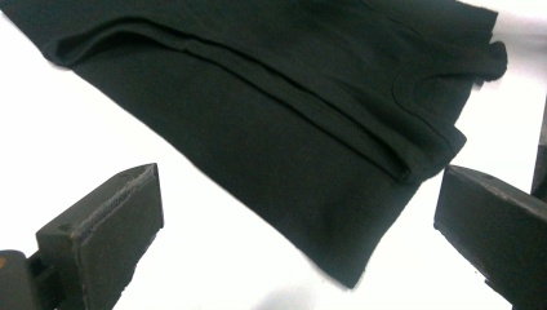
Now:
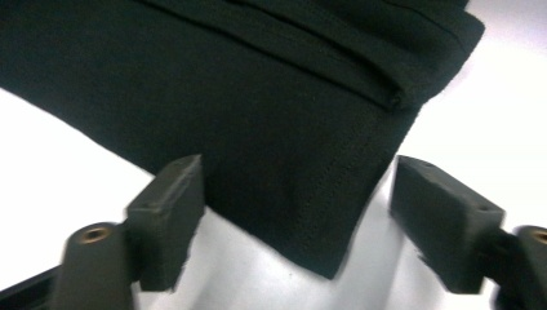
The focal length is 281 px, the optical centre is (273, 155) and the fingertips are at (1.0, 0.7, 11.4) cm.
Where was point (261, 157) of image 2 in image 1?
[309, 196]
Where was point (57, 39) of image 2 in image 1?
[172, 87]
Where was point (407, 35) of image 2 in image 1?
[415, 134]
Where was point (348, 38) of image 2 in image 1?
[376, 128]
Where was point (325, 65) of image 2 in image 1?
[358, 143]
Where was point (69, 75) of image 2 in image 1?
[179, 114]
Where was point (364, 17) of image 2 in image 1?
[388, 116]
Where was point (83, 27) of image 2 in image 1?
[190, 83]
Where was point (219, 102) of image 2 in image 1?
[283, 153]
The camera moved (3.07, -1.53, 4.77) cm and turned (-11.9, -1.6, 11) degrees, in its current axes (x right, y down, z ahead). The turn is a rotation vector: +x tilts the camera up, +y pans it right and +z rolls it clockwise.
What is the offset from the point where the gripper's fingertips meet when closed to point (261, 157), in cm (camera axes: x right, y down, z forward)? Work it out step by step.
Match in image 1: (309, 196)
Lens distortion: small
Without the rotation = (309, 196) rotated by (11.9, 1.6, -11) degrees = (318, 129)
Shift in x = 318 - 261 = 57 px
Pixels from centre = 318 - 273 = 45 px
Depth = (focal length * move right - pixels from centre * move ahead) / shift = (281 * 3.07 - 45 * 4.77) / 57 = (862.67 - 214.65) / 57 = 648.02 / 57 = 11.4 cm
Right of the camera = (x - centre x) * depth / focal length = (261 - 273) * 11.4 / 281 = -0.5 cm
Down from the camera = (y - centre y) * depth / focal length = (157 - 155) * 11.4 / 281 = 0.1 cm
From the fingertips = (right, down, depth) - fingertips = (-0.5, 0.1, 11.4) - (1.0, 0.7, 11.4) = (-1.5, -0.6, 0.0) cm
Between the fingers? yes
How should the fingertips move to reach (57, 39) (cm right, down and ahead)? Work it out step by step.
Match in image 1: (172, 87)
Lens distortion: small
Without the rotation = (172, 87) rotated by (11.9, 1.6, -11) degrees = (157, 44)
Shift in x = 157 - 57 = 100 px
Pixels from centre = 157 - 273 = -116 px
Depth = (focal length * move right - pixels from centre * move ahead) / shift = (281 * 3.07 - (-116) * 4.77) / 100 = (862.67 - (-553.32)) / 100 = 1415.99 / 100 = 14.2 cm
Right of the camera ~ -11.1 cm
Down from the camera ~ -5.9 cm
From the fingertips = (right, down, depth) - fingertips = (-11.1, -5.9, 14.2) - (1.0, 0.7, 11.4) = (-12.1, -6.6, 2.8) cm
Between the fingers? no
